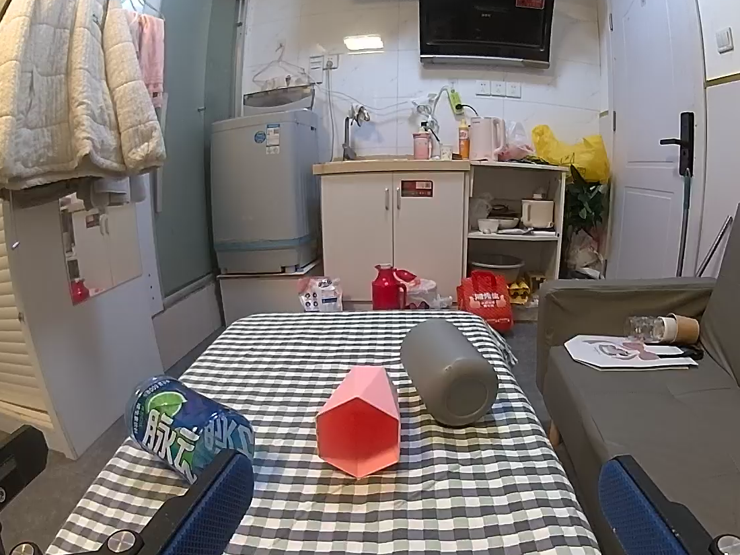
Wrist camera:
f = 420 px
The bottle and the pink cup at (359, 431) differ in depth, and the closer of them is the bottle.
The real-world width of the grey cup at (451, 375) is close to 64 mm.
Straight-line distance, the pink cup at (359, 431) to the grey cup at (451, 375): 94 mm.
